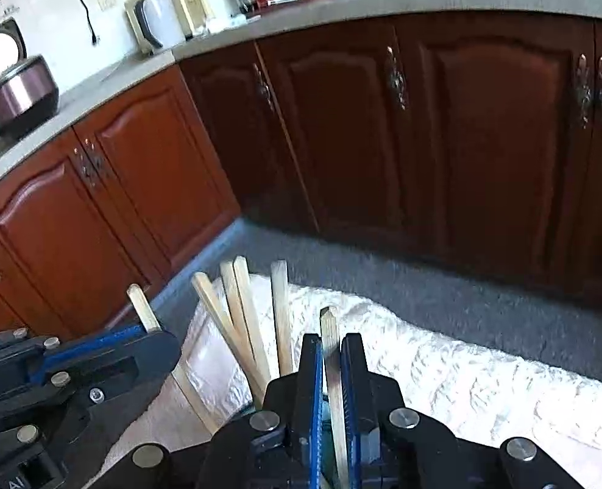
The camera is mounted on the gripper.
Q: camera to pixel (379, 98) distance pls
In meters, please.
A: 0.804 m.
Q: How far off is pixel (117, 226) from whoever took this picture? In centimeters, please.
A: 112.1 cm.
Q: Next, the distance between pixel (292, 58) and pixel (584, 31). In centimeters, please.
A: 67.3 cm.
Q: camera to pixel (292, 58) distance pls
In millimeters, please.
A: 866 mm.
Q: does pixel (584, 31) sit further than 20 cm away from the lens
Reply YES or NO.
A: YES.
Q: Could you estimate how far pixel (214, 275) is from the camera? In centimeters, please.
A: 140.8 cm.
